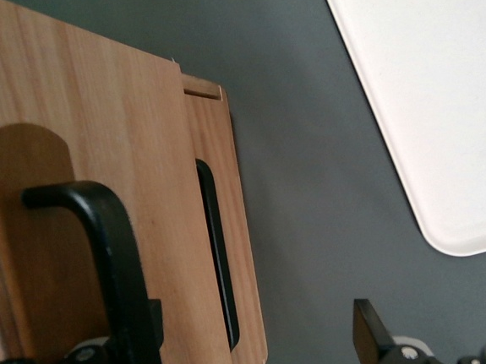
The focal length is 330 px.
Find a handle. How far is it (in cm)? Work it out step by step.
Pixel: (207, 185)
Edge pixels: (203, 161), (235, 344)
Apparent size = sqrt((235 - 203)^2 + (344 - 161)^2) = 186 px
Actual size ≈ 15.9 cm
Depth = focal length * actual size / apparent size = 330 * 15.9 / 186 = 28.2 cm
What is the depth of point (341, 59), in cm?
32.9
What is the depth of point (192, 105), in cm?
30.0
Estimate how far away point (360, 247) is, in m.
0.35
